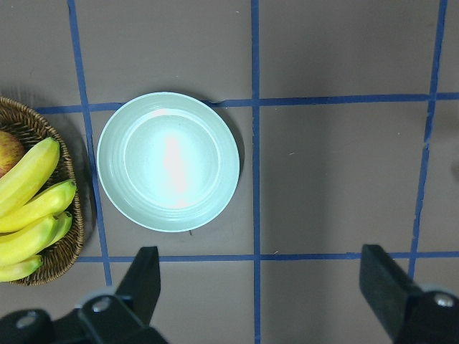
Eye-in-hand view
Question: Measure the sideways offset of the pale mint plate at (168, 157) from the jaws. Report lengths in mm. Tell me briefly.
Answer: From here, 114 millimeters to the left.

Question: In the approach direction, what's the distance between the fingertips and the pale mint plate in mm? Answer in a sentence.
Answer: That'd be 318 millimeters.

